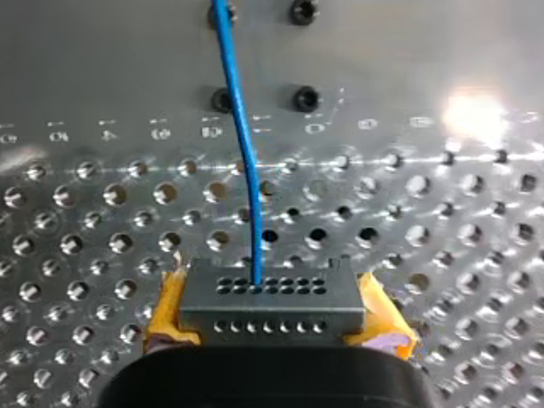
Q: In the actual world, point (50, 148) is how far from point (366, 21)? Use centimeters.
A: About 13.0 cm.
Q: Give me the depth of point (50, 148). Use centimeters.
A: About 20.1 cm.
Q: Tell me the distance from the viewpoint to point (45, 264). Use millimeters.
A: About 210 mm.
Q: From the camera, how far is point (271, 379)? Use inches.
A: About 3.0 in.
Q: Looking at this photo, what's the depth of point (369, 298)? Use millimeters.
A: About 122 mm.
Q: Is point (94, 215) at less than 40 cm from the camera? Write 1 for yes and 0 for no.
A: 1
